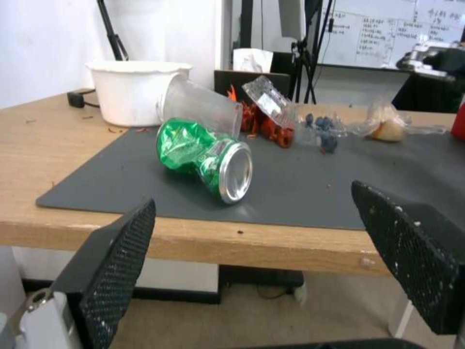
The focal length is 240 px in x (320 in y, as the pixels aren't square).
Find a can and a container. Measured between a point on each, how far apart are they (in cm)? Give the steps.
Can: at (189, 149), depth: about 31.5 cm
Container: at (131, 87), depth: about 45.2 cm
Difference across the image: about 17.0 cm
Depth difference = 45.2 - 31.5 = 13.7 cm
Distance = sqrt(difference across the image^2 + depth difference^2) = sqrt(17.0^2 + 13.7^2) = 21.8 cm
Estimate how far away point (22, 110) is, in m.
0.557
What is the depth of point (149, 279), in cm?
114.2
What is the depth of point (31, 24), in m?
0.773
